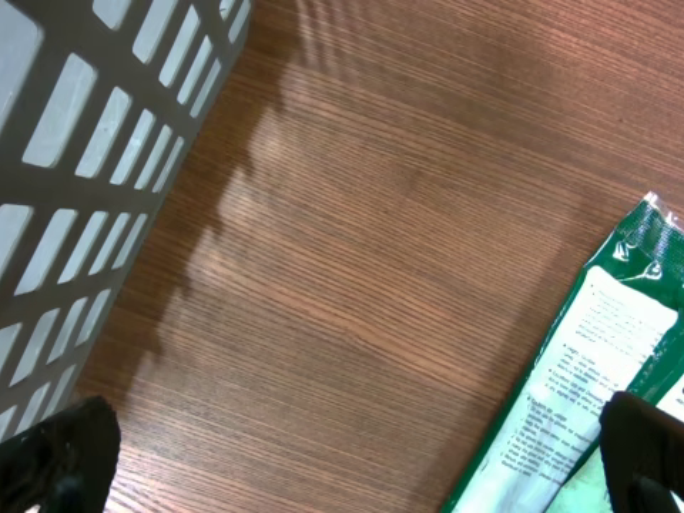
how much left or right till im lined up with the grey basket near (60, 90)
Report lengths in centimetres. -> left: 6.6
Is the gripper currently to the right of the packet, so that it must move left? Yes or no? -> No.
How far does the TCP still need to travel forward to reach the level of the grey basket? Report lengths in centimetres. Digits only. -> 3.7
Tell me whether the hand should shift up or down, as the wrist camera sees it, to point at the grey basket. -> up
